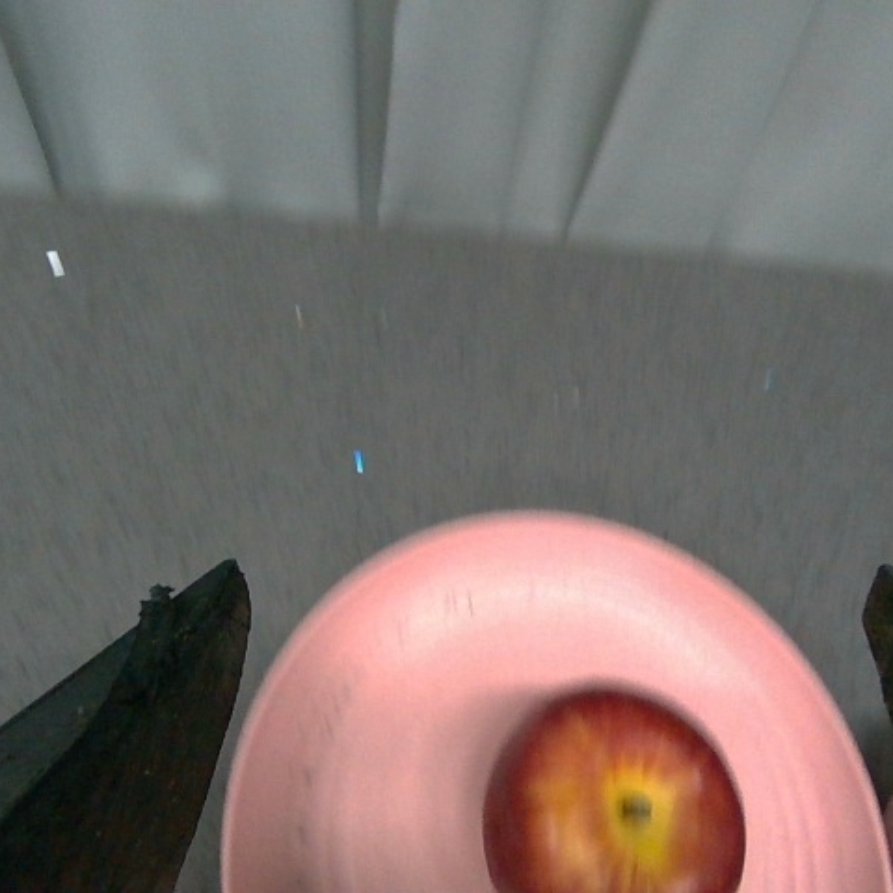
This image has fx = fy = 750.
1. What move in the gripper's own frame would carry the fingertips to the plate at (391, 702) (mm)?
Travel 45 mm left, 159 mm down and 123 mm forward.
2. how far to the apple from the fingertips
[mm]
The gap is 138 mm.
